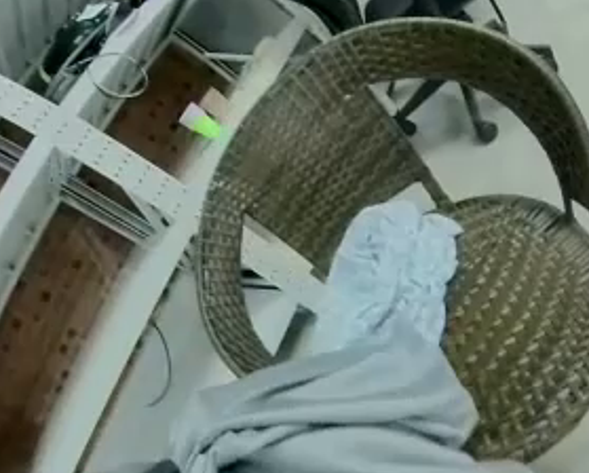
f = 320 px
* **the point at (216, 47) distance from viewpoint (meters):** 1.563
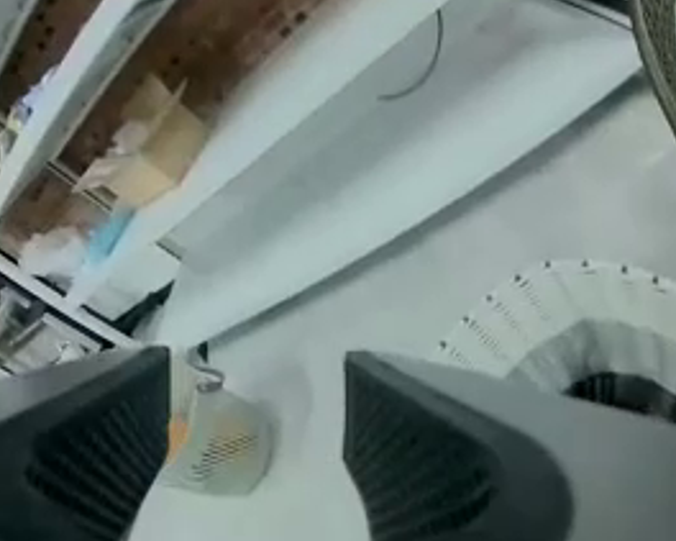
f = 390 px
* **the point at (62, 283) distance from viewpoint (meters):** 1.256
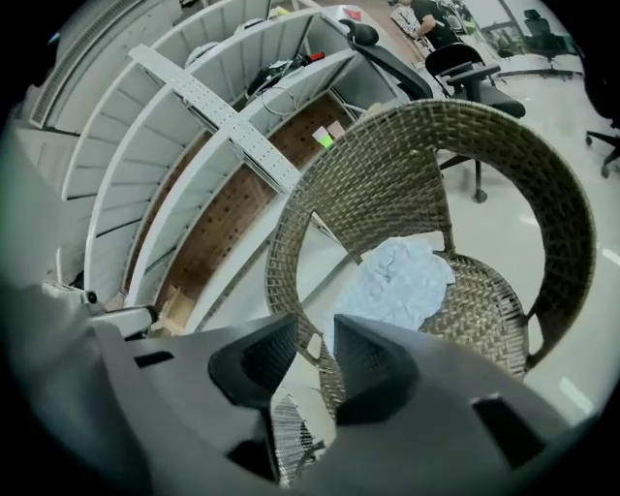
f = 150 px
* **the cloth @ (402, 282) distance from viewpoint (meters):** 0.252
